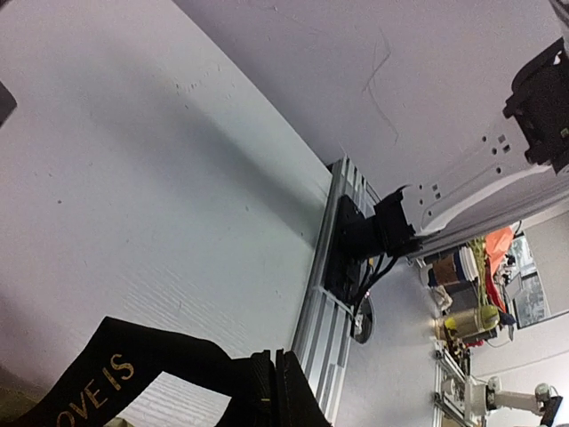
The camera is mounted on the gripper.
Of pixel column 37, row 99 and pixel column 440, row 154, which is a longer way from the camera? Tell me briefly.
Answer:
Pixel column 440, row 154.
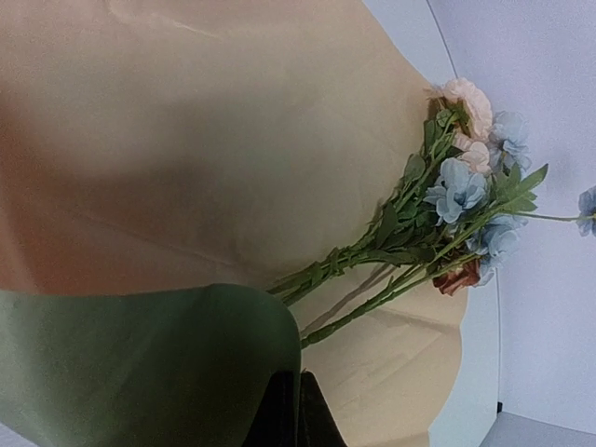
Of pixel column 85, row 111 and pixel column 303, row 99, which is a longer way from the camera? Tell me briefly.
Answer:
Pixel column 303, row 99.
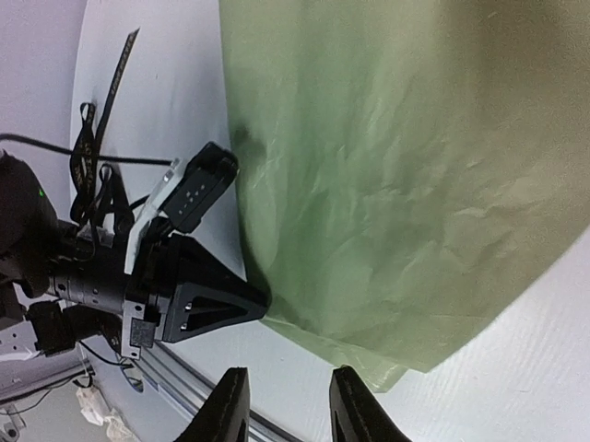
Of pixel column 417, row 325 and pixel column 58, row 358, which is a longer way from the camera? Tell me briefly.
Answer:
Pixel column 58, row 358.
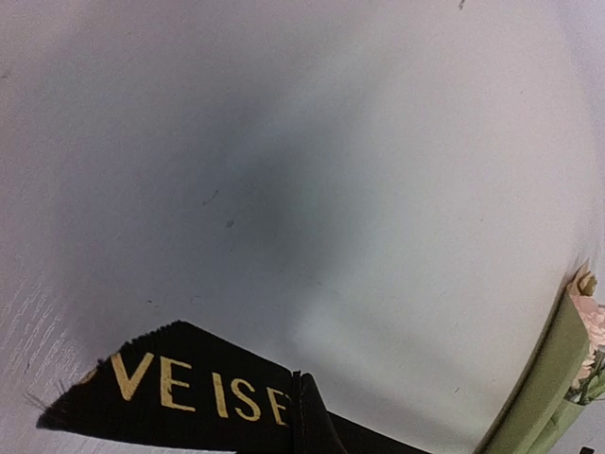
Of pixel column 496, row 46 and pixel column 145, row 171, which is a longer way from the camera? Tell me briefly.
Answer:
Pixel column 496, row 46.
